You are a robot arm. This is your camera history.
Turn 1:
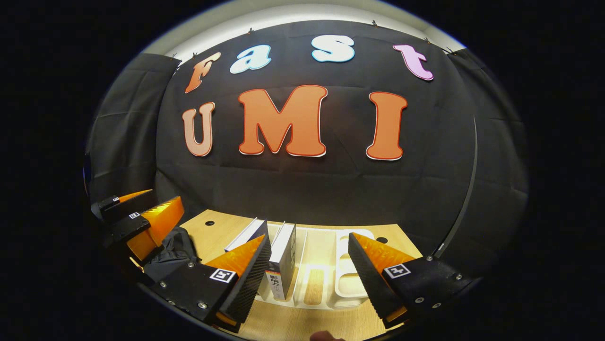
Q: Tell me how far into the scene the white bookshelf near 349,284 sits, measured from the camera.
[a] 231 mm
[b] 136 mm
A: a
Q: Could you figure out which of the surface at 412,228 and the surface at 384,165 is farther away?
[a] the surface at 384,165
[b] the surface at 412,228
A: b
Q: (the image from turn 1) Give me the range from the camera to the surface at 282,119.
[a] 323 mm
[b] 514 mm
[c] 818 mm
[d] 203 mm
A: b
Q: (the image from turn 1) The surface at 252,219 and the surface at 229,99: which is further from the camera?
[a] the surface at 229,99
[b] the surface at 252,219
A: b
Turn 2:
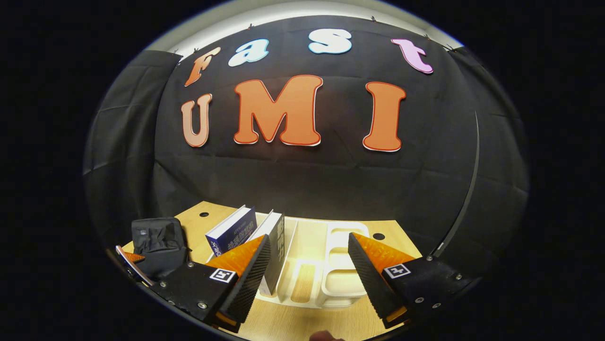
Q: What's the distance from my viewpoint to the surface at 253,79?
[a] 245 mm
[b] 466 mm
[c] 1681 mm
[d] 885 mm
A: b
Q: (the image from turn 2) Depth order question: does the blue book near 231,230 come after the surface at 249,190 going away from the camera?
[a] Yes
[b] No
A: b
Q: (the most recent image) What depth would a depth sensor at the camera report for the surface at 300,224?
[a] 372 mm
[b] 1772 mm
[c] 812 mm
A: a
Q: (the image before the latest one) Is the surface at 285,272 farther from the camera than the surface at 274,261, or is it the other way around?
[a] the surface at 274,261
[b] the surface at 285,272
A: b
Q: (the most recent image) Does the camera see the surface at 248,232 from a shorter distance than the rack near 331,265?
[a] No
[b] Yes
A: a
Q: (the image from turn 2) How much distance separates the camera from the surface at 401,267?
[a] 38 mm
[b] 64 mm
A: b
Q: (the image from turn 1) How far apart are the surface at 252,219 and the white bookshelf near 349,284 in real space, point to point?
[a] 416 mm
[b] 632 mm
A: b
